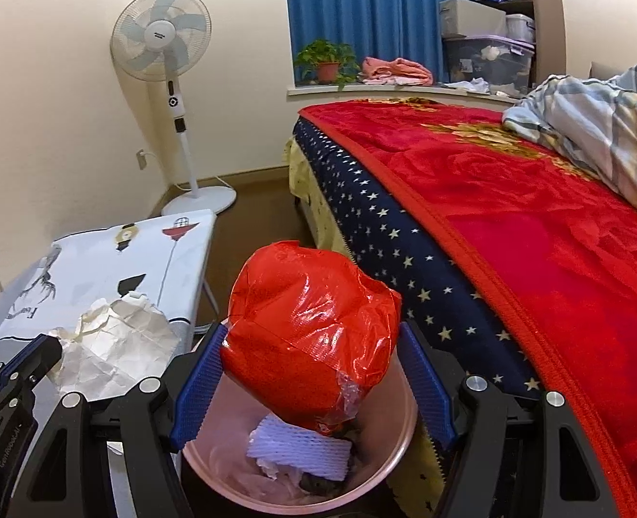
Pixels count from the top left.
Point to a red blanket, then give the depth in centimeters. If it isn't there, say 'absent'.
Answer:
(528, 227), 22.3 cm
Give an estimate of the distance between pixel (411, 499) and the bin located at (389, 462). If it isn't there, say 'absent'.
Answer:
10.7 cm
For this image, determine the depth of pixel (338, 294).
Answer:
11.3 cm
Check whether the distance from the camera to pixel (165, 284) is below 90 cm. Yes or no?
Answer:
yes
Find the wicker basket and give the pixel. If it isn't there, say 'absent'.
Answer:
absent
